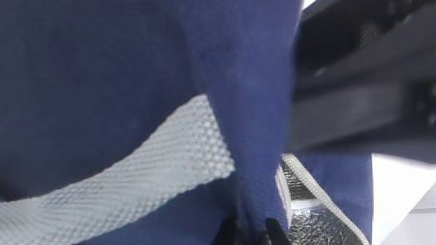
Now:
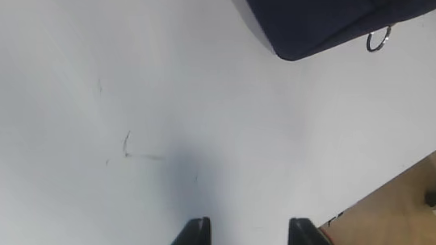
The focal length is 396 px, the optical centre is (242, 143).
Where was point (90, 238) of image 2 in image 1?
out of view
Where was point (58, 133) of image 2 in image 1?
out of view
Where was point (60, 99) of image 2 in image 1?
out of view
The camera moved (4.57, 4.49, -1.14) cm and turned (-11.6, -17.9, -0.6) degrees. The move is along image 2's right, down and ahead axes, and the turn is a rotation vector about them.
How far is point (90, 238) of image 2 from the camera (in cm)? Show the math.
In image 1: out of view, so can't triangulate
Depth by eye ≈ 32.6 cm
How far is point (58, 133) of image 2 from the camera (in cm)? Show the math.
In image 1: out of view, so can't triangulate
Depth by eye ≈ 31.6 cm
